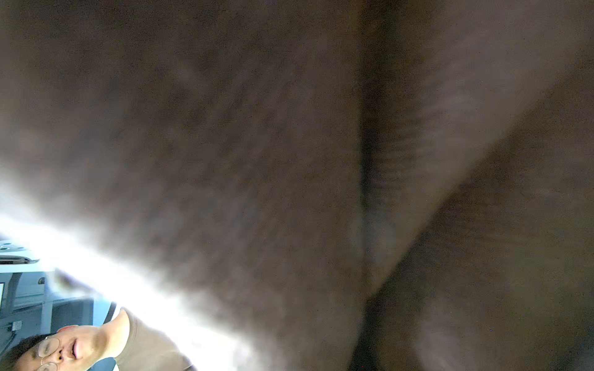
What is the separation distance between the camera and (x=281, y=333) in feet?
0.19

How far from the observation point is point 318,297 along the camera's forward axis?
2.45 inches

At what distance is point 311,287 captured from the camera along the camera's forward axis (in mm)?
61

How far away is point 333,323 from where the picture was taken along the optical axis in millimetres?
66
